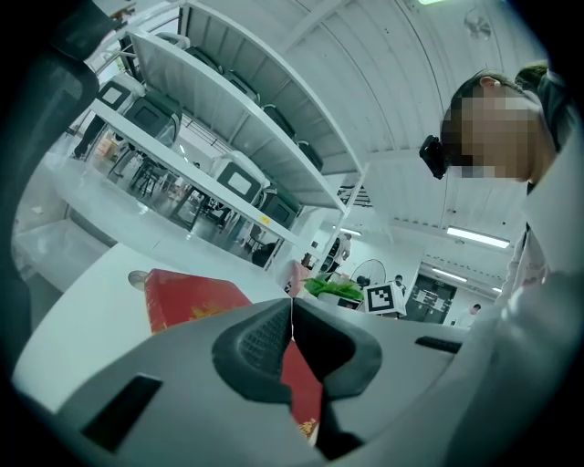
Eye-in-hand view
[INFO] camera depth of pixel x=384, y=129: 56.8in
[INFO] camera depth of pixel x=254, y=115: 22.0in
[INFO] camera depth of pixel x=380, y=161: 70.6in
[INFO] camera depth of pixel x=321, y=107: 29.6in
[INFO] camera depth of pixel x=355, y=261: 181.4in
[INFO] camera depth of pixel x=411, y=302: 168.3in
